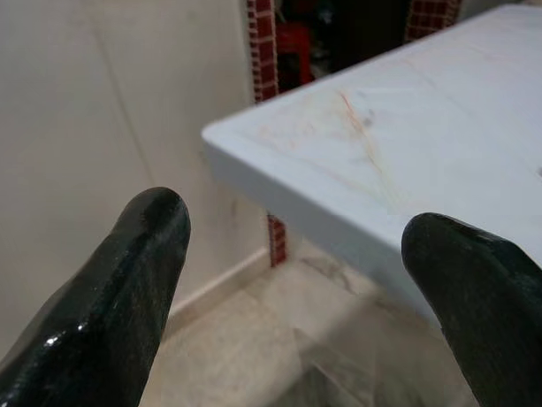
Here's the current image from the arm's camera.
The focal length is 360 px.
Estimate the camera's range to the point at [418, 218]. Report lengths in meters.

0.100 meters

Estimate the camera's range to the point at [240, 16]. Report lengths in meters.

0.728 meters

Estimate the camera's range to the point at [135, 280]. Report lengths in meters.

0.065 meters

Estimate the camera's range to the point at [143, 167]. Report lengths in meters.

0.735 meters

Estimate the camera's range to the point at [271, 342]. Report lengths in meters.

0.937 meters

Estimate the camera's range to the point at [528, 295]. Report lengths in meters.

0.061 meters

